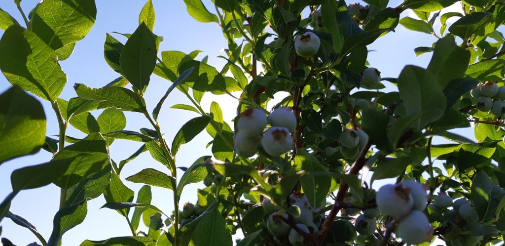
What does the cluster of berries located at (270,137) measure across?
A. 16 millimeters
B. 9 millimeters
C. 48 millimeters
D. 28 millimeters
D.
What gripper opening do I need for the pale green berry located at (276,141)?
13 millimeters
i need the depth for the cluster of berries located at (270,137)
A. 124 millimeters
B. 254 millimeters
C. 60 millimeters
B.
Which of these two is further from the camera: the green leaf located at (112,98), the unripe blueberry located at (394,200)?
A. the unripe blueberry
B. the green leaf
B.
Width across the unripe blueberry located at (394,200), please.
15 millimeters
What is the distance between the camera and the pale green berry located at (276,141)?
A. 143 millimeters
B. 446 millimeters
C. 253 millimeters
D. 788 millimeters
C.
